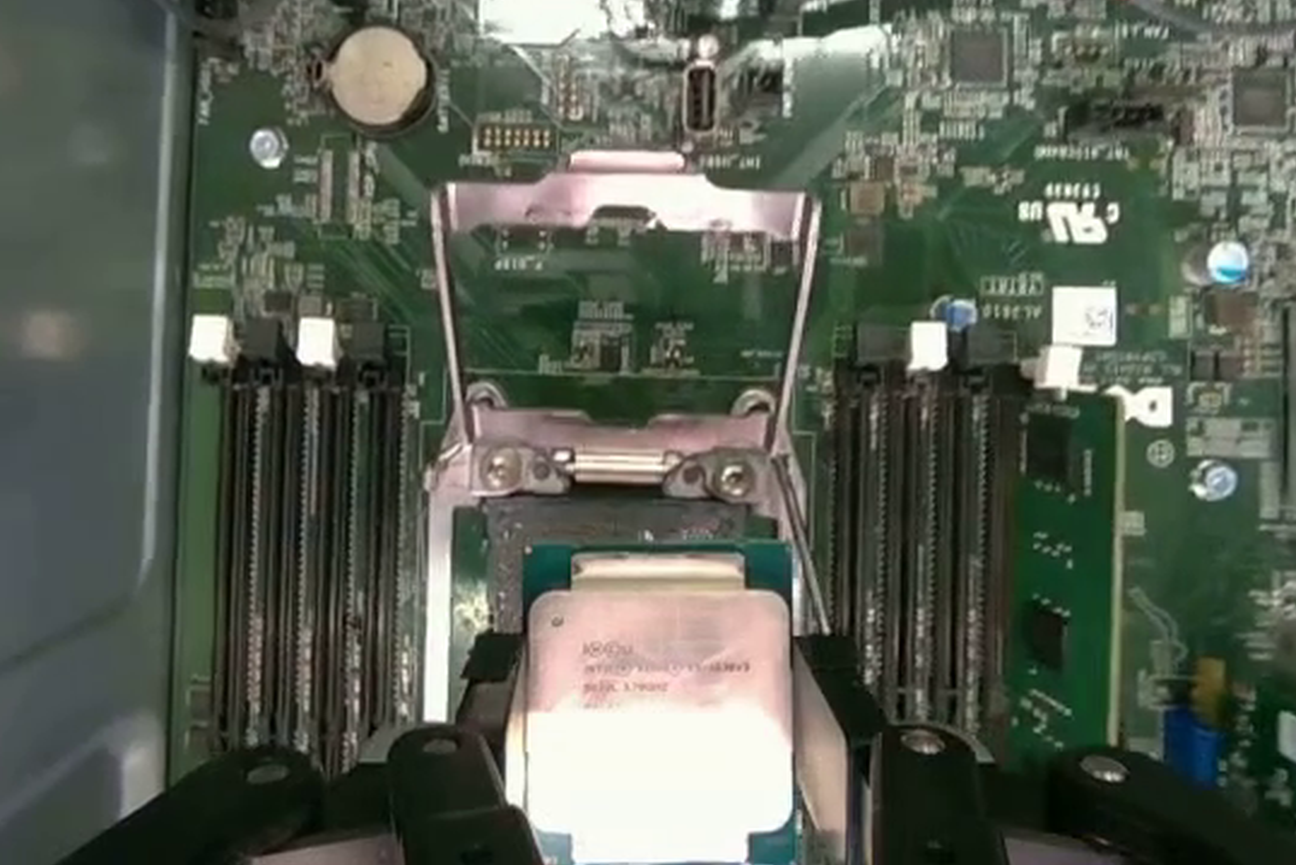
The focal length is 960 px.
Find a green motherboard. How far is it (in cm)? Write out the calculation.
Location: (1051, 242)
Opposite edges: (194, 356), (1285, 378)
Size in pixels = sqrt((1285 - 194)^2 + (378 - 356)^2) = 1091 px
Actual size ≈ 21.6 cm
Distance = focal length * actual size / size in pixels = 960 * 21.6 / 1091 = 19.0 cm
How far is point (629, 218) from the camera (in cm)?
19.4
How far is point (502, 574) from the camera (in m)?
0.18
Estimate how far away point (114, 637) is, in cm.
17.8
